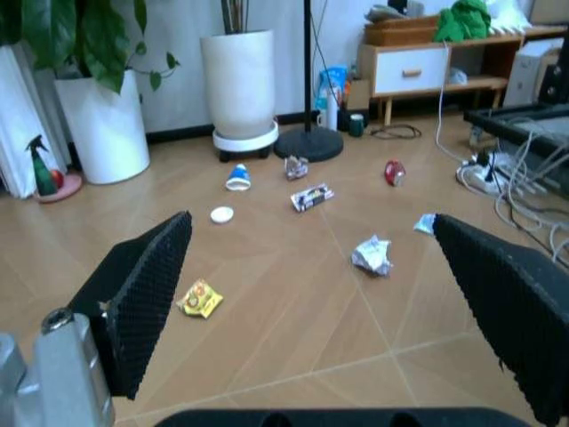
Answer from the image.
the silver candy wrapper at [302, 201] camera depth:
120.5 cm.
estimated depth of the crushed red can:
128.7 cm.
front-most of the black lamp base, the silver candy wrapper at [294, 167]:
The silver candy wrapper.
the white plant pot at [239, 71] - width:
36.7 cm.
